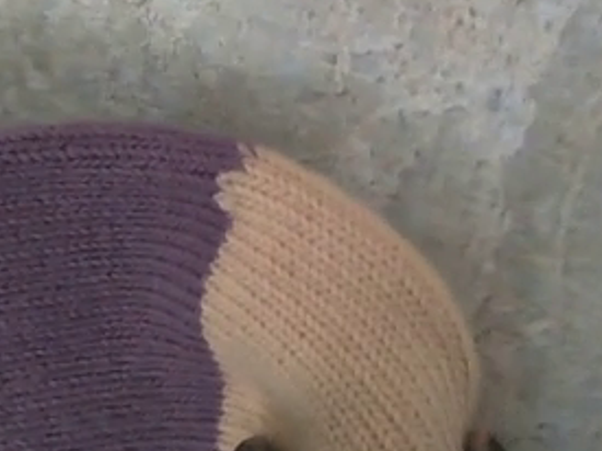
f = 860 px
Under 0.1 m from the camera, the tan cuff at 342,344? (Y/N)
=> Y.
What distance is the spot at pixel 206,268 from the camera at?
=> 0.095 m.
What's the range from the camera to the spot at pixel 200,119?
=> 0.105 m.
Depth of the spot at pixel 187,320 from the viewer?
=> 0.097 m.
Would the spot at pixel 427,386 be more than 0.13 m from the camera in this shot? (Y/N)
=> N.
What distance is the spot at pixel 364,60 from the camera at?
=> 0.095 m.
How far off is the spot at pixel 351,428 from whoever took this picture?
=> 0.084 m.
